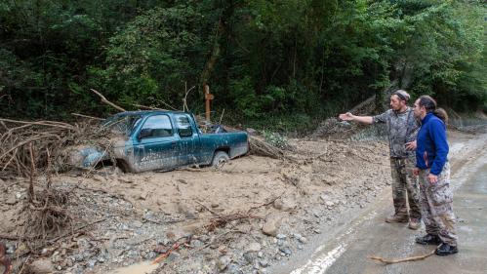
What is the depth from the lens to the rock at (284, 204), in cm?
683.6
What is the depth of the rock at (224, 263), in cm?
482.2
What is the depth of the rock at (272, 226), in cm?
582.4
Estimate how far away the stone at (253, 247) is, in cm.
526.2
